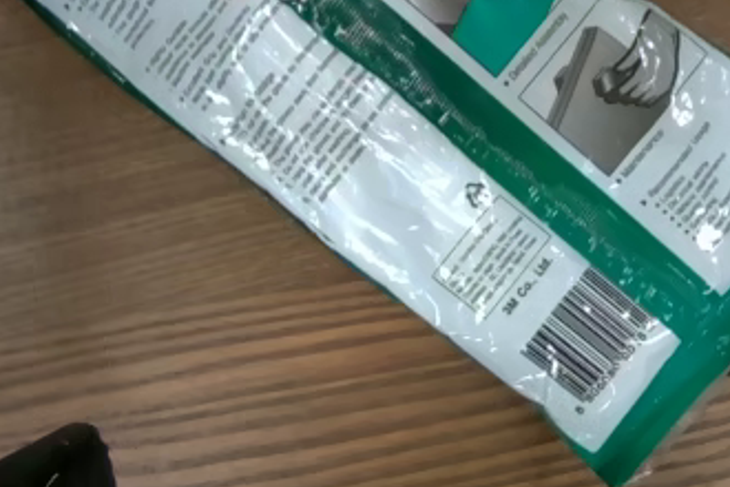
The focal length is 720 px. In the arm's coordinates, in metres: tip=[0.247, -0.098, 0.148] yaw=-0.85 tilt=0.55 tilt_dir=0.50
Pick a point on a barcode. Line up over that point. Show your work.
Barcode: at (587, 339)
Spot straight below the gripper: (396, 336)
Offset right in the picture ≈ 0.059 m
Offset up in the picture ≈ 0.002 m
Picture right, in the arm's axes = (cos(yaw), sin(yaw)) = (cos(-0.85), sin(-0.85)) = (0.660, -0.751)
Picture up, in the arm's axes = (-sin(yaw), cos(yaw)) = (0.751, 0.660)
Move = offset right × picture right + offset up × picture up = 0.059 × (0.660, -0.751) + 0.002 × (0.751, 0.660) = (0.040, -0.043) m
Goal = tip + move = (0.247, -0.098) + (0.040, -0.043) = (0.287, -0.141) m
Length of the move = √(0.040² + (-0.043)²) = 0.059 m
Lined up already (within 0.02 m)? 0.059 ≥ 0.02, so no
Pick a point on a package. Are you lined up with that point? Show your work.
Package: at (569, 180)
Spot straight below the gripper: (396, 336)
Offset right in the picture ≈ 0.050 m
Offset up in the picture ≈ 0.053 m
Picture right, in the arm's axes = (cos(yaw), sin(yaw)) = (cos(-0.85), sin(-0.85)) = (0.660, -0.751)
Picture up, in the arm's axes = (-sin(yaw), cos(yaw)) = (0.751, 0.660)
Move = offset right × picture right + offset up × picture up = 0.050 × (0.660, -0.751) + 0.053 × (0.751, 0.660) = (0.073, -0.003) m
Goal = tip + move = (0.247, -0.098) + (0.073, -0.003) = (0.320, -0.101) m
Length of the move = √(0.073² + (-0.003)²) = 0.073 m
Lined up (within 0.02 m)? 0.073 ≥ 0.02, so no
